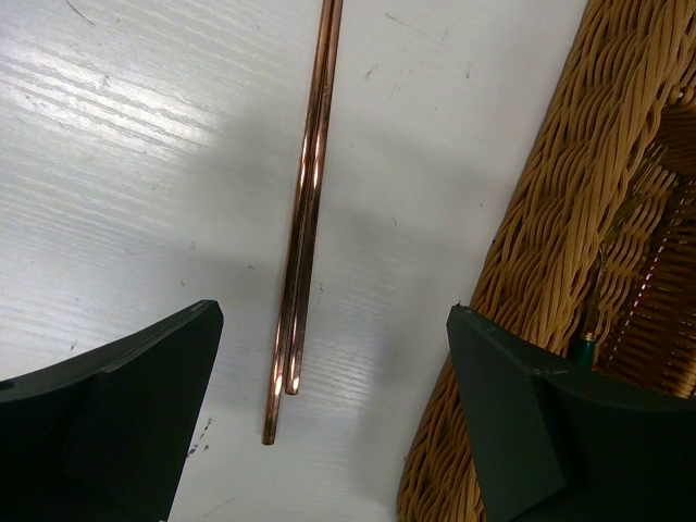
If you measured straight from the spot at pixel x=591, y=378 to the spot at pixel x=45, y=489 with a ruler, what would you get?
About 3.9 inches
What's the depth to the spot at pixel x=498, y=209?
About 8.9 inches
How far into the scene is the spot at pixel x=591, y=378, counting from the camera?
About 3.2 inches
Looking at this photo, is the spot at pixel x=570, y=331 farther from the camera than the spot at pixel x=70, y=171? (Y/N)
Y
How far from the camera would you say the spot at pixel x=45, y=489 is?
About 2.7 inches
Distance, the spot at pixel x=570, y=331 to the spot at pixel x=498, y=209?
About 3.5 inches
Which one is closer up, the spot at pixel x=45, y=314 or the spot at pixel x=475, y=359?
The spot at pixel x=475, y=359
